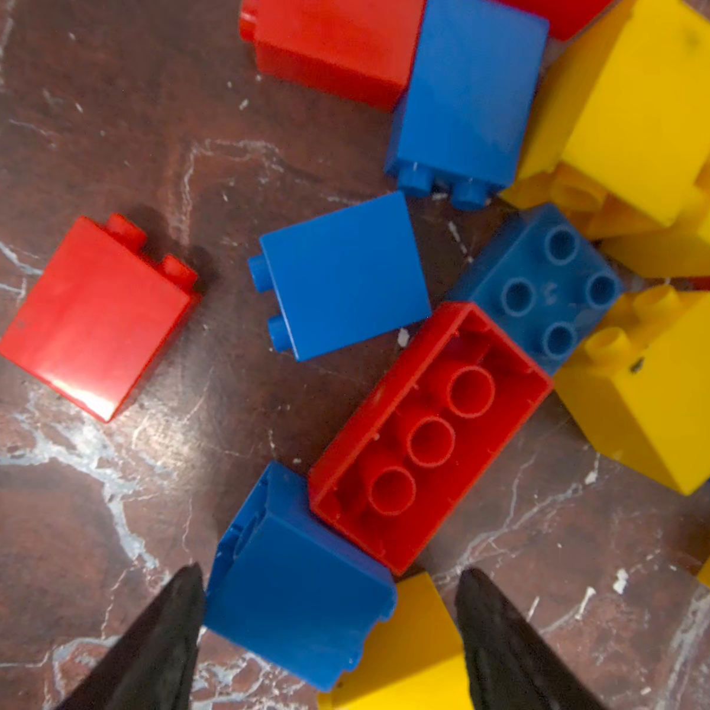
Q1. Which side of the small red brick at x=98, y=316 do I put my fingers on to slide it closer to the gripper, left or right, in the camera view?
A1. left

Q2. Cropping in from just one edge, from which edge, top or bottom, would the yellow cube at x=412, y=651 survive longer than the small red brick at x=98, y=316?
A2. top

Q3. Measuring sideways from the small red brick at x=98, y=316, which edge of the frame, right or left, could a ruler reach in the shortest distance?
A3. left

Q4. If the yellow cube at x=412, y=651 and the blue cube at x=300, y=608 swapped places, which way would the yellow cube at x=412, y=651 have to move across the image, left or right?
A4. left

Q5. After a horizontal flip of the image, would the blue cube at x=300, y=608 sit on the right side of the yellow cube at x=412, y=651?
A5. yes

